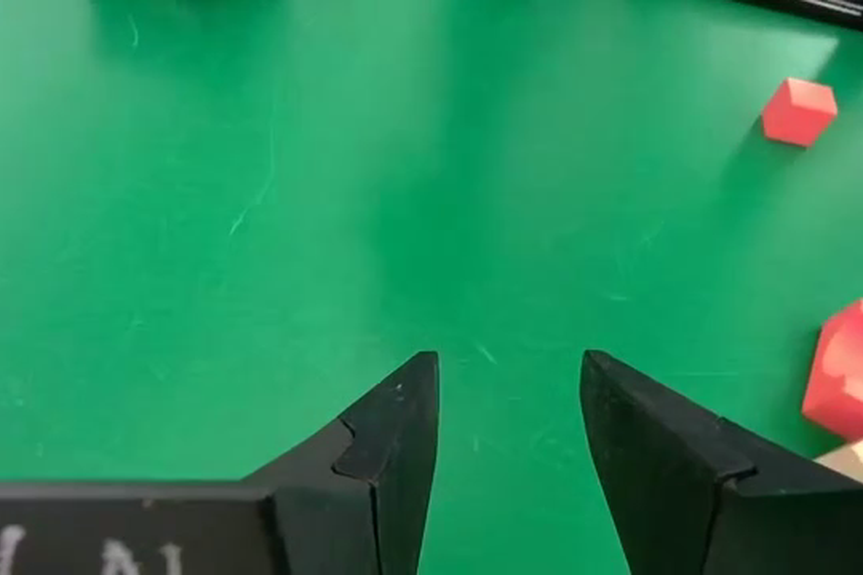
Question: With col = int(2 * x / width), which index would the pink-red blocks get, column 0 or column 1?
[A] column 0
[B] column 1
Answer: B

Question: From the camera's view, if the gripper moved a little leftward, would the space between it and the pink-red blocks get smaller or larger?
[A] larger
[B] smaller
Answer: A

